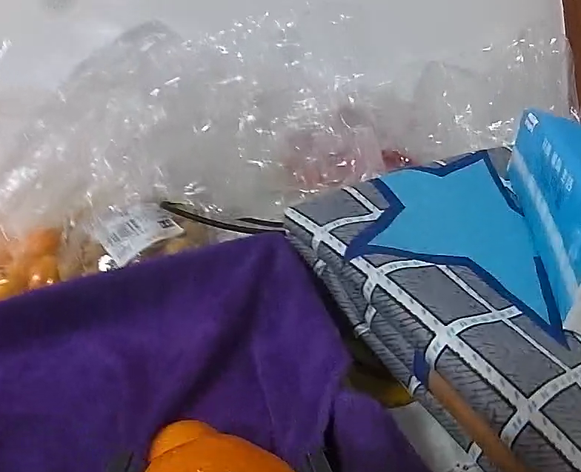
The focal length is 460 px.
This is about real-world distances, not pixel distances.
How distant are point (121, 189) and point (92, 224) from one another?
35 mm

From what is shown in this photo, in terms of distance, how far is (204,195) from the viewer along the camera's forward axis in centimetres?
31.8

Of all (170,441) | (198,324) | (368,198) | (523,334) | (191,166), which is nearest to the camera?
(170,441)

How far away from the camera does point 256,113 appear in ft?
1.212

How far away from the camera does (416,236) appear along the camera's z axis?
229mm

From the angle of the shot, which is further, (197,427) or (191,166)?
(191,166)

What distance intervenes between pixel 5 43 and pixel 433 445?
1.426 ft

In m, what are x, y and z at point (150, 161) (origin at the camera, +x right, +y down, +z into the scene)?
(-0.107, -0.062, 0.344)

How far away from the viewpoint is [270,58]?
0.373 meters

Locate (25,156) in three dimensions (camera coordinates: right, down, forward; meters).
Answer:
(-0.226, -0.082, 0.351)

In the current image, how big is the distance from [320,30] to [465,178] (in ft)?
0.639

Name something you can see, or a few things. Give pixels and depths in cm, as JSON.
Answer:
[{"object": "towel", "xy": [61, 379], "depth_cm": 22.5}]

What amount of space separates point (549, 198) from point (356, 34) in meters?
0.248

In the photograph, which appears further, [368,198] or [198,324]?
[368,198]

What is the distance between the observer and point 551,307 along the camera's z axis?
19.3cm

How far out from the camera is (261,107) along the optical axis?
0.370 metres

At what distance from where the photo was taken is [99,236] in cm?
30.3

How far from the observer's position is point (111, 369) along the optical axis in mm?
224
